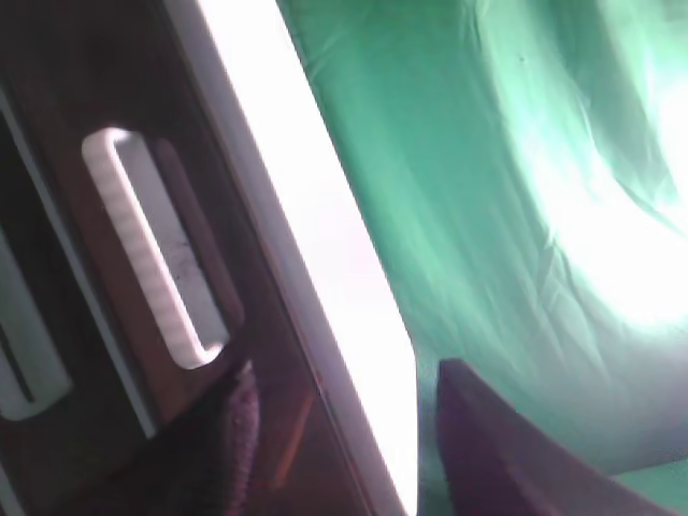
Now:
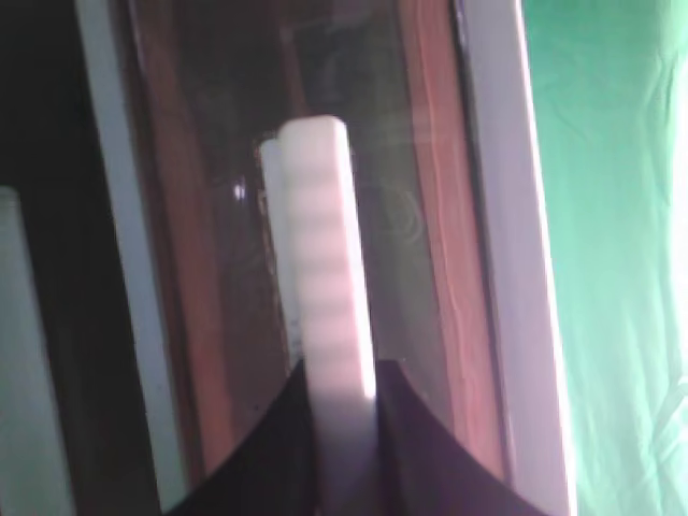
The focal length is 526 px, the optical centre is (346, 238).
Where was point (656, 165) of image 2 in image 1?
[485, 84]
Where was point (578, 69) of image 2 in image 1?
[410, 24]
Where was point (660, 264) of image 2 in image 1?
[507, 161]
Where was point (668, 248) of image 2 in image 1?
[510, 147]
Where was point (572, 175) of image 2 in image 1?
[426, 108]
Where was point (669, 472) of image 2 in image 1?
[556, 319]
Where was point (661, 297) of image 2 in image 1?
[514, 185]
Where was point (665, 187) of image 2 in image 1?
[496, 100]
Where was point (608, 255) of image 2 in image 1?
[467, 162]
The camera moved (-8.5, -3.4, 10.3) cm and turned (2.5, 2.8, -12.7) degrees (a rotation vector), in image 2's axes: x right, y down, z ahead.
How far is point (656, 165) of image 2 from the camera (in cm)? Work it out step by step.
Same point in image 1: (485, 84)
Lens distortion: small
With the camera's turn undone = (485, 84) rotated by (-2.5, -2.8, 12.7) degrees = (484, 141)
Shift in x = 484 - 656 = -172 px
Pixels from centre = 484 - 346 = 138 px
Depth = (focal length * move right - pixels from centre * move ahead) / shift = (526 * (-8.5) - 138 * 10.3) / (-172) = (-4471 - 1421.4) / (-172) = -5892.4 / (-172) = 34.3 cm
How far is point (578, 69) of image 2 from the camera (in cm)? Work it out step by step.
Same point in image 1: (410, 24)
Lens distortion: small
With the camera's turn undone = (410, 24) rotated by (-2.5, -2.8, 12.7) degrees = (425, 67)
Shift in x = 425 - 578 = -153 px
Pixels from centre = 425 - 346 = 79 px
Depth = (focal length * move right - pixels from centre * move ahead) / shift = (526 * (-8.5) - 79 * 10.3) / (-153) = (-4471 - 813.7) / (-153) = -5284.7 / (-153) = 34.5 cm
